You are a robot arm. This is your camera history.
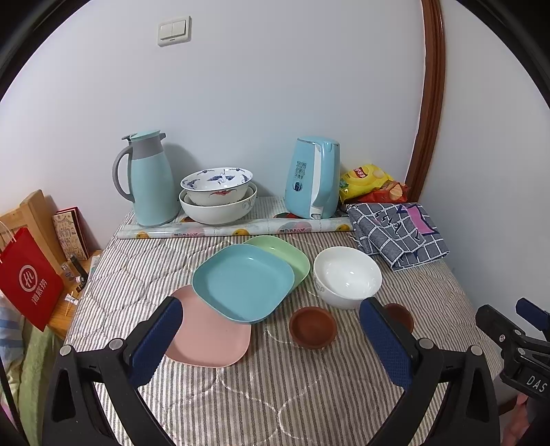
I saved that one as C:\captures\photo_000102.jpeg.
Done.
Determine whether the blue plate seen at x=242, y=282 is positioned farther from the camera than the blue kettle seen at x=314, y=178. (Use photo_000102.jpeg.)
No.
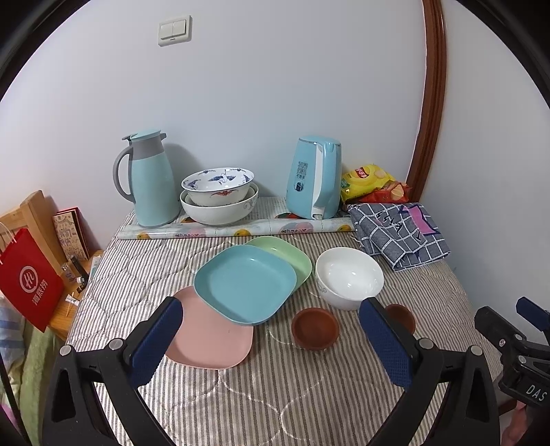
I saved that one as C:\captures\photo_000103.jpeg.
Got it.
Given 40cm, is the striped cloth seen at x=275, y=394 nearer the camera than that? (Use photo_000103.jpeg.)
Yes.
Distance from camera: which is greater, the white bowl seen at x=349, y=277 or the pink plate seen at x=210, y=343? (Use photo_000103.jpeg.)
The white bowl.
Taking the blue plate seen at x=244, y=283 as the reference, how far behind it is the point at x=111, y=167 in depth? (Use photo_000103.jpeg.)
Roughly 15.6cm.
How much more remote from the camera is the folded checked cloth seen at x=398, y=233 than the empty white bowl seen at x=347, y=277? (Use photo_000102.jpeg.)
Roughly 8.3cm.
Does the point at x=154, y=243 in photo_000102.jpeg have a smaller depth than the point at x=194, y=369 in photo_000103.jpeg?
No.
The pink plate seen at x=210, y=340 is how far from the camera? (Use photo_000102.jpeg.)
Roughly 28.4cm.
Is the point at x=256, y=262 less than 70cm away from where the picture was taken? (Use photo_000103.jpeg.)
Yes.
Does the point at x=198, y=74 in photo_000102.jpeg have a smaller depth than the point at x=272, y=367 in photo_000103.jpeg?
No.
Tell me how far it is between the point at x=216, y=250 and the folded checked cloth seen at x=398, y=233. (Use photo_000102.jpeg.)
Roughly 44.2cm.
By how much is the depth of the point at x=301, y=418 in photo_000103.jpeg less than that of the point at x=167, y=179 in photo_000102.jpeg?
27.4cm.
